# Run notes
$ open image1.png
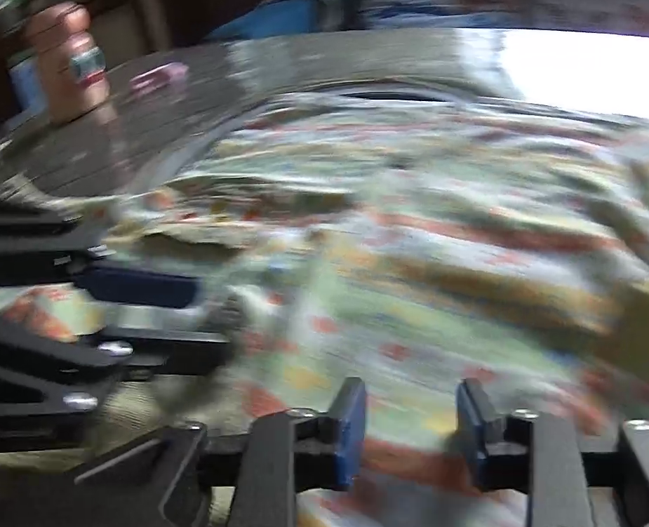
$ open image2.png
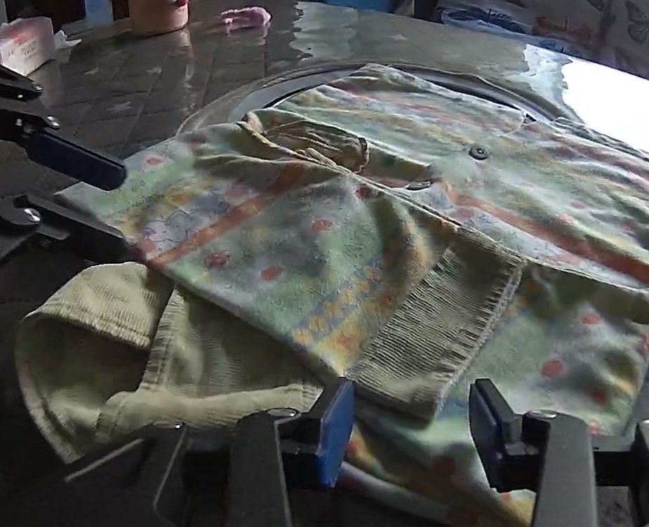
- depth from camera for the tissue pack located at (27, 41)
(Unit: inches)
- 20.4 inches
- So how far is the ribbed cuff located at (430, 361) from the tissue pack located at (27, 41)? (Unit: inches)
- 23.8 inches
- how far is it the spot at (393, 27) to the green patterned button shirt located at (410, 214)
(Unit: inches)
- 18.5 inches
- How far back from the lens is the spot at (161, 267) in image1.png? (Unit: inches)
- 11.2 inches
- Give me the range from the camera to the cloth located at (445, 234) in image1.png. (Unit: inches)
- 10.0 inches
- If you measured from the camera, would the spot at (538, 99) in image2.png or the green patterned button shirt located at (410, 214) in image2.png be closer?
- The green patterned button shirt located at (410, 214) in image2.png
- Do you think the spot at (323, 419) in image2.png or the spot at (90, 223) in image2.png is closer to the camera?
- The spot at (323, 419) in image2.png
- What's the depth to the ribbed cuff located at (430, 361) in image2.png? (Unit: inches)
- 7.5 inches
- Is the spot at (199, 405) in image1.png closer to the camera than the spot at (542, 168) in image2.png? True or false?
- True
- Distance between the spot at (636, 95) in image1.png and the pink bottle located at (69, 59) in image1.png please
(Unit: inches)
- 24.9 inches
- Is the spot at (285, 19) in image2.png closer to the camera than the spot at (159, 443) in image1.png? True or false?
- False
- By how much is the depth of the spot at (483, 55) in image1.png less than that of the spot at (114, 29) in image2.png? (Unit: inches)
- 7.6 inches
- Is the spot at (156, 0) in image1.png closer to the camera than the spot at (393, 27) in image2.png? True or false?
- False
